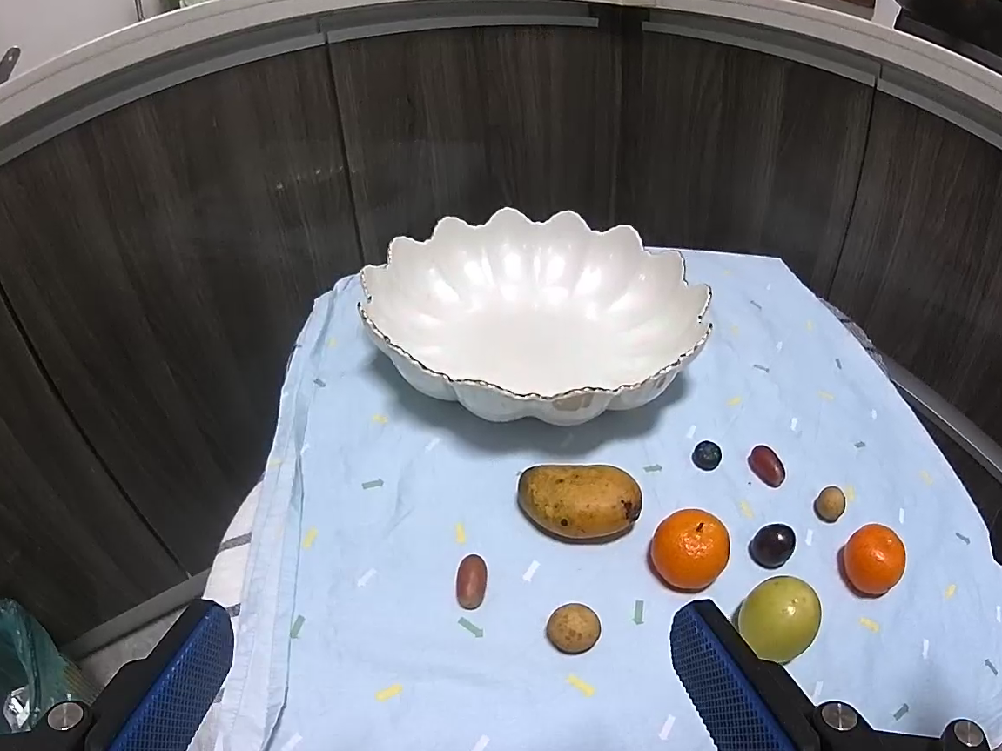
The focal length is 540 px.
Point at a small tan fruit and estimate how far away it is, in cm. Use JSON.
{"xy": [574, 628], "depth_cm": 25.7}
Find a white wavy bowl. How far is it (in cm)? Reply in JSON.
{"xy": [537, 313], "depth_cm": 48.0}
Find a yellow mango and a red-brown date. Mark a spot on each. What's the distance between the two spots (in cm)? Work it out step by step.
Yellow mango: pixel (578, 502), depth ≈ 30.0 cm
Red-brown date: pixel (472, 580), depth ≈ 29.0 cm
Difference across the image ≈ 7.4 cm
Depth difference = 30.0 - 29.0 = 1.0 cm
Distance = √(difference across the image² + depth difference²) = √(7.4² + 1.0²) = 7.5 cm
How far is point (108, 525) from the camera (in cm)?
60.8
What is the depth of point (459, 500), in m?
0.343
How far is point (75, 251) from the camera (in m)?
0.404
